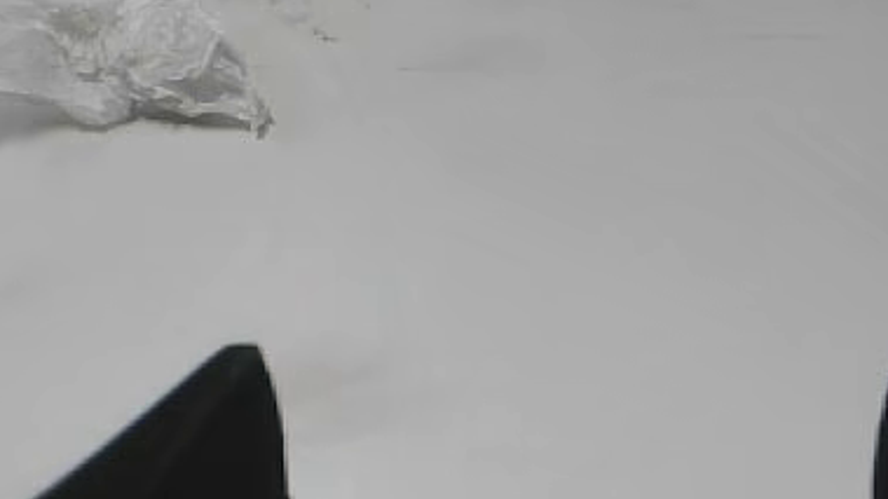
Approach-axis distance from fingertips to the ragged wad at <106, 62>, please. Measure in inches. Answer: About 12.2 inches, forward only.
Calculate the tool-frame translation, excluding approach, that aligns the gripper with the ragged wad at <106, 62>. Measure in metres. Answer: Move the gripper 0.171 metres left and 0.058 metres down.
